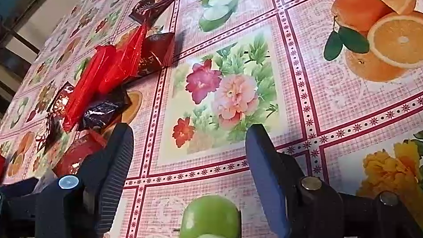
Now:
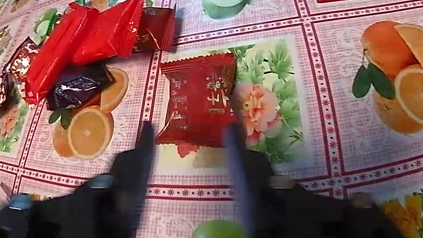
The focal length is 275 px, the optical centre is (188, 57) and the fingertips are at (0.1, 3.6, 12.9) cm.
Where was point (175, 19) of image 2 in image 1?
[176, 40]
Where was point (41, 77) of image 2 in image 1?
[73, 108]
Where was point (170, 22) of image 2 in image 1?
[172, 43]
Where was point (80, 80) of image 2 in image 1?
[103, 105]
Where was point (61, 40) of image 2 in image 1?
[88, 76]
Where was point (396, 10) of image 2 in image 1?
out of view
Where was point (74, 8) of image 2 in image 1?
[98, 49]
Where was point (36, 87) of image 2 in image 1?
[70, 116]
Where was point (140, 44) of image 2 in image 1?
[149, 66]
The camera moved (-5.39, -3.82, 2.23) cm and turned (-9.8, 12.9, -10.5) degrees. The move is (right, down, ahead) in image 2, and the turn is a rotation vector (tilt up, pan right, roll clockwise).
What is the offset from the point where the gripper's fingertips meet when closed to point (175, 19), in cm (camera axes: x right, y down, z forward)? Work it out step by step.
In image 1: (176, 40)
Lens distortion: small
With the camera's turn undone = (176, 40) rotated by (9.8, -12.9, 10.5) degrees = (119, -18)
Disparity in x = 119 - 175 = -56 px
Pixels from centre = 119 - 188 = -69 px
Depth = (focal length × move right - pixels from centre × move ahead) / disparity = (275 × (-5.39) - (-69) × 2.23) / (-56) = (-1482.25 - (-153.87)) / (-56) = -1328.38 / (-56) = 23.7 cm
Right of the camera = (x - centre x) × depth / focal length = (175 - 188) × 23.7 / 275 = -1.1 cm
Down from the camera = (y - centre y) × depth / focal length = (19 - 57) × 23.7 / 275 = -3.3 cm
Offset = (right, down, depth) - fingertips = (-1.1, -3.3, 23.7) - (0.1, 3.6, 12.9) = (-1.2, -6.9, 10.8) cm
Between the fingers? no
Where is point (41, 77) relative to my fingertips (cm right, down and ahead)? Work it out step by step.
In image 1: (73, 108)
Lens distortion: too large to triangulate
Depth ≈ 22.3 cm
Right of the camera ≈ -13.3 cm
Down from the camera ≈ 1.8 cm
Offset = (right, down, depth) - fingertips = (-13.3, 1.8, 22.3) - (0.1, 3.6, 12.9) = (-13.4, -1.8, 9.4) cm
Between the fingers? no
